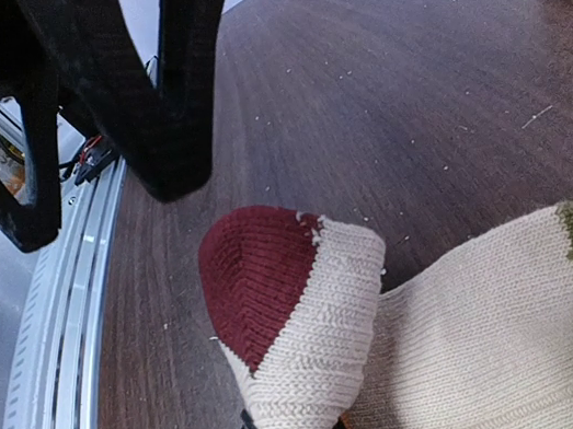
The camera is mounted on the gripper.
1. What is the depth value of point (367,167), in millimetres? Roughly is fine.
Estimated at 152 mm.
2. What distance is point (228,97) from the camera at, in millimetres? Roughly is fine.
Roughly 273 mm.
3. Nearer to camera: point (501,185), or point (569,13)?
Point (501,185), by the look of it.
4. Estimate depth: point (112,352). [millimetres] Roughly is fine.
Maybe 174 mm.
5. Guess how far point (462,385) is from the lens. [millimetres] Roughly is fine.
Close to 77 mm.
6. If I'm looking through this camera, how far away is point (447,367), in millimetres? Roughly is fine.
81 mm or so.
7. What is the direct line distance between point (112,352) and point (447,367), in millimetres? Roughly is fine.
Around 166 mm, point to point.
